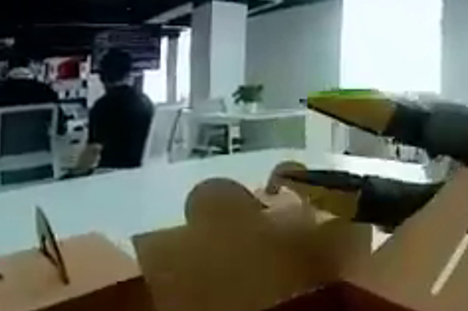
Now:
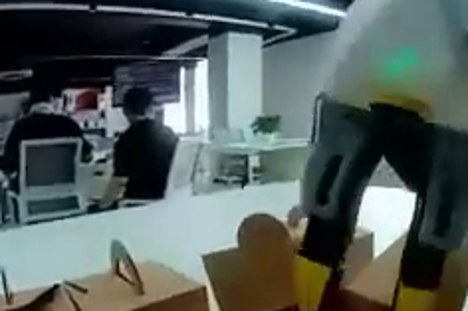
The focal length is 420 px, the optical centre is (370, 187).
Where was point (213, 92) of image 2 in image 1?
[195, 61]
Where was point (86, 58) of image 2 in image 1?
[67, 26]
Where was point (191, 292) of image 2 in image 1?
[127, 282]
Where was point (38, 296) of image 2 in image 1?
out of view
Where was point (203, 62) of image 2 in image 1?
[186, 31]
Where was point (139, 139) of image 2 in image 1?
[115, 106]
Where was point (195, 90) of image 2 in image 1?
[177, 59]
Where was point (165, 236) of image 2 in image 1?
[130, 206]
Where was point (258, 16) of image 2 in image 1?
out of view
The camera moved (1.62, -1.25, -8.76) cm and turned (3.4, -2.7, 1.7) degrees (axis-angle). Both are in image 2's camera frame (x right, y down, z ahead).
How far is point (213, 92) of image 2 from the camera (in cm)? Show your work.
Same point in image 1: (195, 61)
Lens distortion: too large to triangulate
Depth ≈ 569.5 cm
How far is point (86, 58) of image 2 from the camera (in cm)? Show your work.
Same point in image 1: (67, 26)
Lens distortion: too large to triangulate
Depth ≈ 484.8 cm
